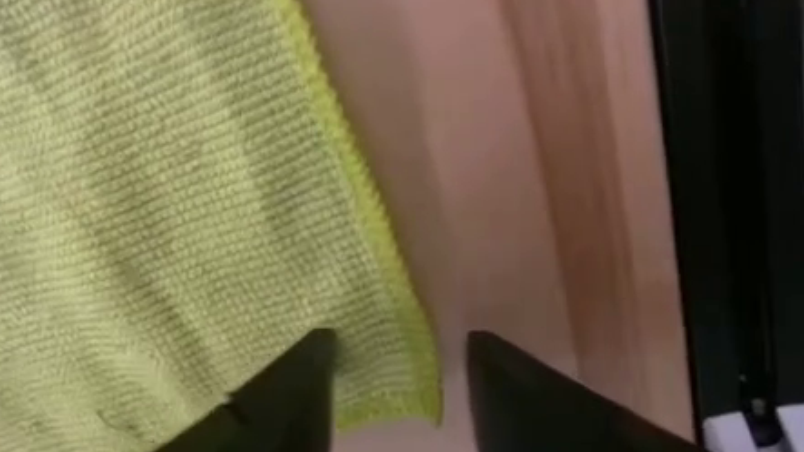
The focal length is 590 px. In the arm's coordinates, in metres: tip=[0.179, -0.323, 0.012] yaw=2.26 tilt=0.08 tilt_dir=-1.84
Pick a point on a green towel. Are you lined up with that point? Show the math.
Green towel: pixel (75, 220)
Going straight down, the gripper lands at: (401, 346)
Gap right in the picture ≈ -0.063 m
Gap up in the picture ≈ 0.024 m
Picture right, in the arm's axes = (cos(yaw), sin(yaw)) = (cos(2.26), sin(2.26)) = (-0.636, 0.772)
Picture up, in the arm's axes = (-sin(yaw), cos(yaw)) = (-0.772, -0.636)
Move = gap right * picture right + gap up * picture up = -0.063 * (-0.636, 0.772) + 0.024 * (-0.772, -0.636) = (0.022, -0.064) m
Goal = tip + move = (0.179, -0.323) + (0.022, -0.064) = (0.201, -0.387) m
Distance to move = sqrt(0.022^2 + (-0.064)^2) = 0.068 m
Lined up (within 0.02 m)? 0.068 >= 0.02, so no
